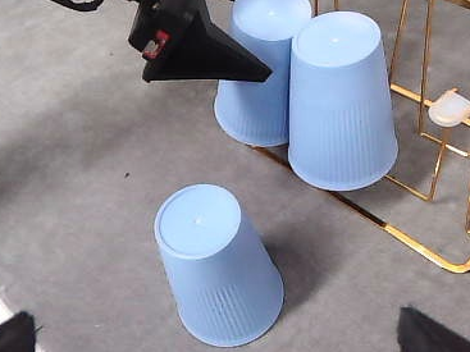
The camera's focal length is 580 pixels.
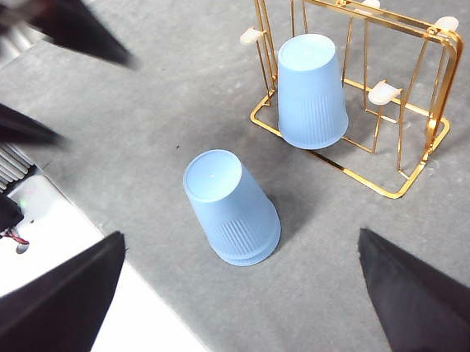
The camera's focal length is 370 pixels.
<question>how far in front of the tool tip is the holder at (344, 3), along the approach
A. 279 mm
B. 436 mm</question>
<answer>A. 279 mm</answer>
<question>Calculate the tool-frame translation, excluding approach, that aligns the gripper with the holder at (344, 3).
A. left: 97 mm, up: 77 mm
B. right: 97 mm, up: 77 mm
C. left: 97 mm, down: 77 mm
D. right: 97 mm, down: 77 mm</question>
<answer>B. right: 97 mm, up: 77 mm</answer>
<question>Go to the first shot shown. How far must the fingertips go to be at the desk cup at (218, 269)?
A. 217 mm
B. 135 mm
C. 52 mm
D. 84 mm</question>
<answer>A. 217 mm</answer>
